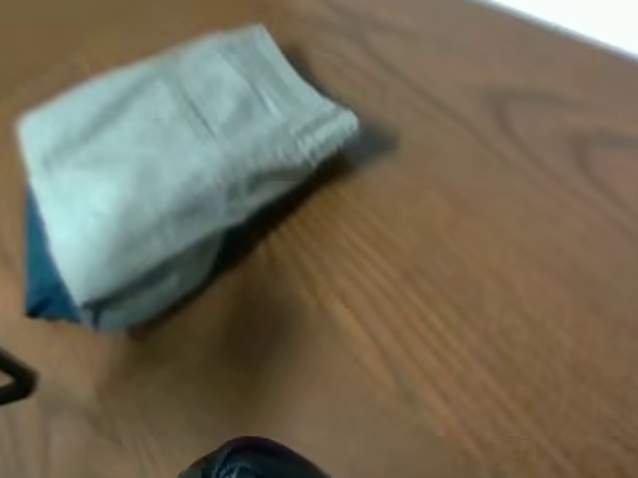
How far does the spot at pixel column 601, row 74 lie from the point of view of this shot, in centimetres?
59 cm
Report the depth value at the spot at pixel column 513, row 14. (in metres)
0.67 m
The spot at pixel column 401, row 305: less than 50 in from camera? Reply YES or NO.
YES
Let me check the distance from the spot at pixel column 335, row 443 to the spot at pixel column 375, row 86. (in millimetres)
363 mm
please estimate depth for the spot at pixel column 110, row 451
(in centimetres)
47 cm
